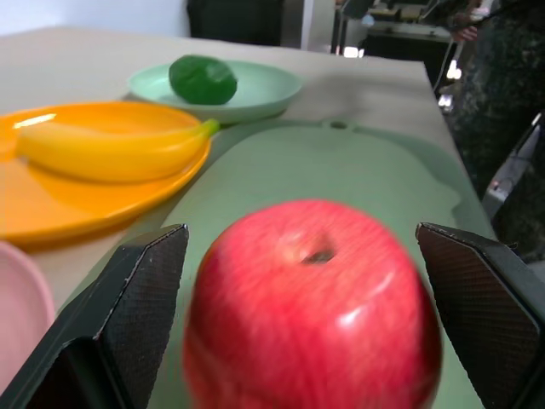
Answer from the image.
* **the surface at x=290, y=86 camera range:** 38.1 cm
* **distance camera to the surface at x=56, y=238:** 17.2 cm
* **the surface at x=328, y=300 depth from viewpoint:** 6.9 cm
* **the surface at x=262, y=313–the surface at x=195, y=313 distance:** 1.8 cm
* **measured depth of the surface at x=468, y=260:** 7.5 cm
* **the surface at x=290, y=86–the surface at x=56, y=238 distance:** 29.2 cm
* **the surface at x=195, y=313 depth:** 7.6 cm
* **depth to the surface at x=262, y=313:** 6.9 cm
